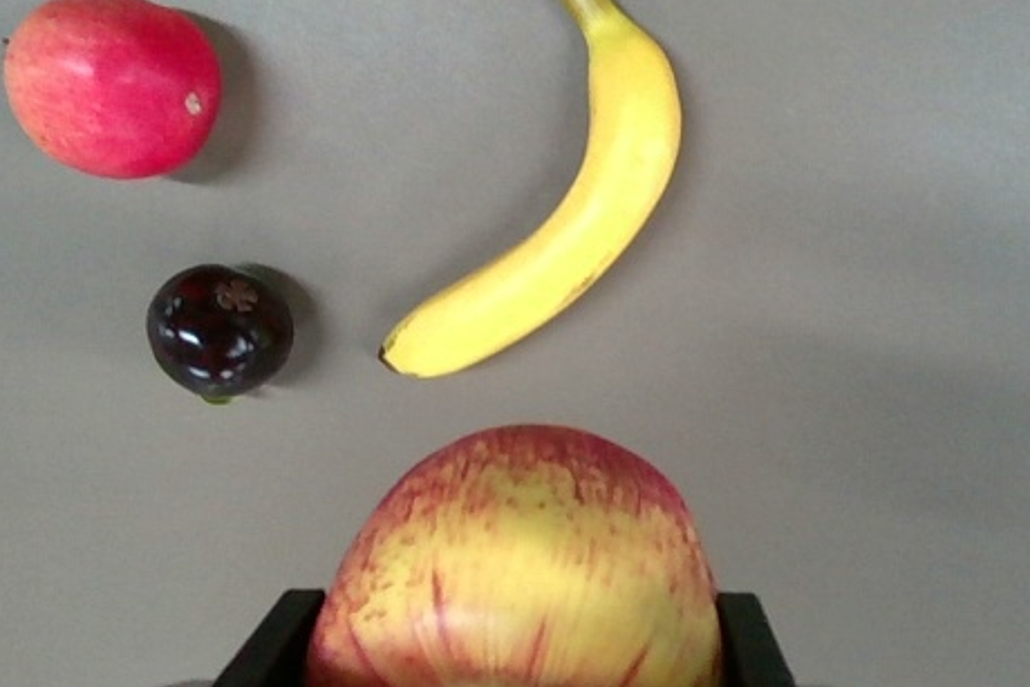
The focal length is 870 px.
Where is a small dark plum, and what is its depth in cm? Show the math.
Location: (220, 330)
Opposite edges: (169, 280), (267, 378)
Span in the image = sqrt((267 - 169)^2 + (378 - 280)^2) = 139 px
Real span: about 5.9 cm
Depth = focal length * real span / span in the image = 870 * 5.9 / 139 = 36.9 cm
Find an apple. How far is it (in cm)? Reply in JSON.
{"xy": [511, 607], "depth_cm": 12.4}
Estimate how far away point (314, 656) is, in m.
0.14
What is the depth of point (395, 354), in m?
0.39
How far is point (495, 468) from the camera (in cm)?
14.5
